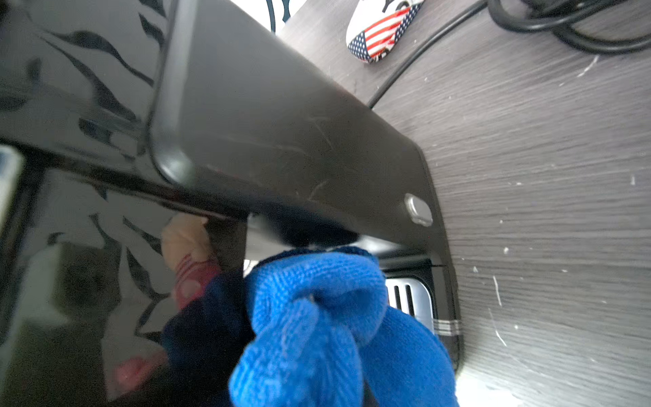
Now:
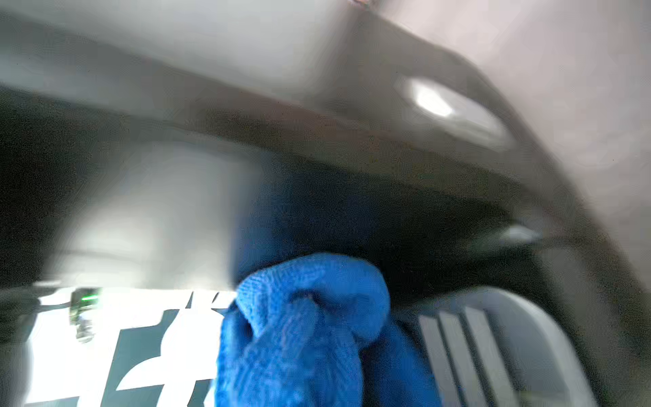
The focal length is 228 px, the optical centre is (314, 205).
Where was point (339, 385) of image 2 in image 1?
on the gripper
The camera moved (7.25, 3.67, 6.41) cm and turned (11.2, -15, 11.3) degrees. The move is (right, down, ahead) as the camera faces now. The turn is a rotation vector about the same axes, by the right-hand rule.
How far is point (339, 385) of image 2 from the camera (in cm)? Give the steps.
Match in image 1: it moves with the camera, so can't triangulate
Depth ≈ 6.0 cm
